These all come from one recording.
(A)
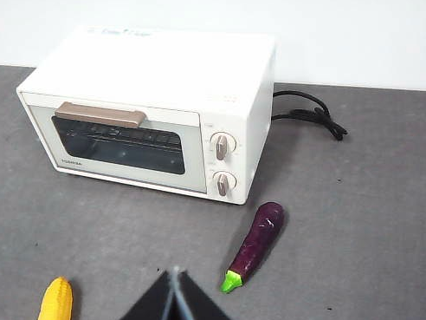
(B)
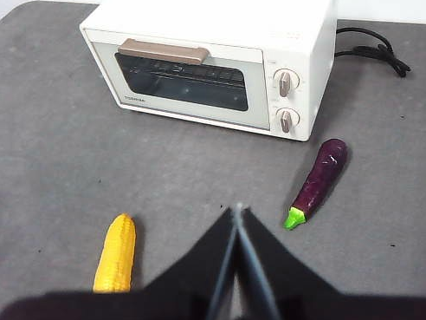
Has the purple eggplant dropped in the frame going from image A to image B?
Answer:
No.
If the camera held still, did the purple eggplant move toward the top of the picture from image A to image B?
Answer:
Yes.
